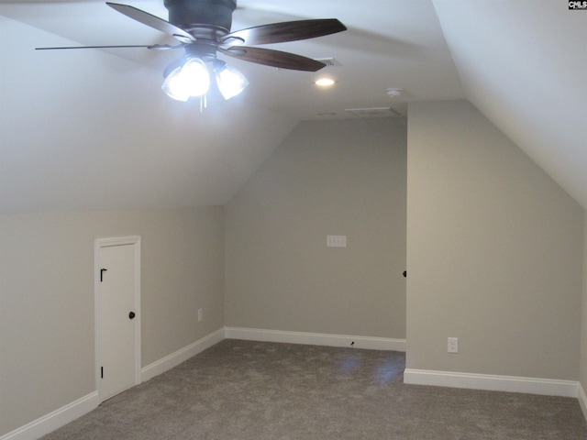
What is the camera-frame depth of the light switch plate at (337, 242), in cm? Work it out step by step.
Opposite edges: (326, 241), (346, 241)
Actual size across the view ≈ 21.3 cm
Size in pixels = 346 - 326 = 20 px
Focal length ≈ 580 px
Depth = focal length × actual size / size in pixels = 580 × 21.3 / 20 = 617.7 cm
